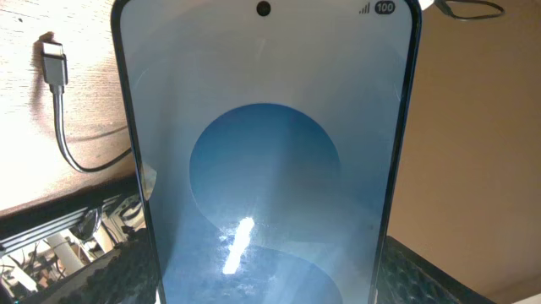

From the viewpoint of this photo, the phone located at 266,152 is 8.0 centimetres away.
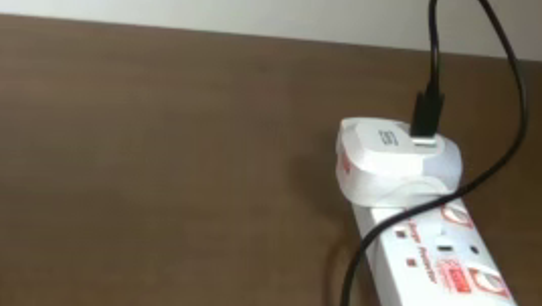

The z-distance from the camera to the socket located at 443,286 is 32.8 centimetres.
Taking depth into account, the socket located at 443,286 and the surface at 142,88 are 28.8 centimetres apart.
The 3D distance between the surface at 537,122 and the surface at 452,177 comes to 22.2 centimetres.
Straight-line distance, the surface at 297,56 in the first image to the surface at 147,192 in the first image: 5.9 centimetres.
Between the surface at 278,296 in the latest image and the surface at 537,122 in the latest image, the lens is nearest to the surface at 278,296 in the latest image.
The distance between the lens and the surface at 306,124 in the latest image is 50.1 centimetres.
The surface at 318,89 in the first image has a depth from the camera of 7.3 centimetres.
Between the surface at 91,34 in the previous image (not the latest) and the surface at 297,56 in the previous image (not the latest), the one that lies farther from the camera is the surface at 91,34 in the previous image (not the latest).
